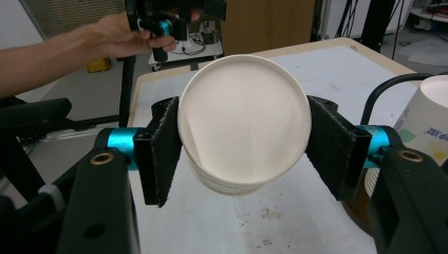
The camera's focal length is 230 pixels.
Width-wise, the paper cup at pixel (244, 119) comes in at 2.3 inches.
